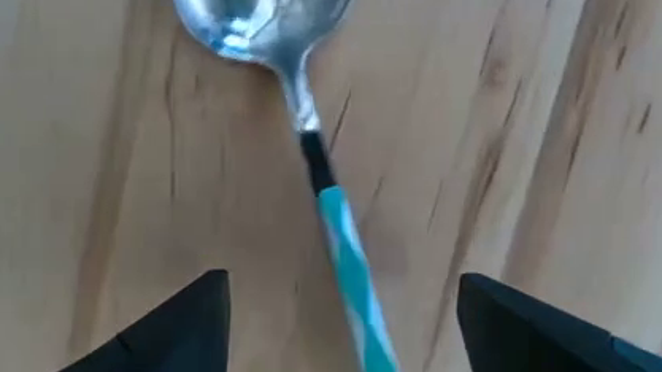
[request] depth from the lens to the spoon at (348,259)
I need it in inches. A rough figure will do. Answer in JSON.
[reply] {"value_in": 4}
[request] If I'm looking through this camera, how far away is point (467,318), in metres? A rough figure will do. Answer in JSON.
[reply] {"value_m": 0.10}
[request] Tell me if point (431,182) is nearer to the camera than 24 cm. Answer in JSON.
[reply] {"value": true}
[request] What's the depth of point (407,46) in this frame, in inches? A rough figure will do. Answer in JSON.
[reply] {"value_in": 4}
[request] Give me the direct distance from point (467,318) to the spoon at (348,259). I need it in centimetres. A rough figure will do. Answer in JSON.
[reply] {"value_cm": 3}
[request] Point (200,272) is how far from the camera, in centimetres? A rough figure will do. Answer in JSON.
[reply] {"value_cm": 11}
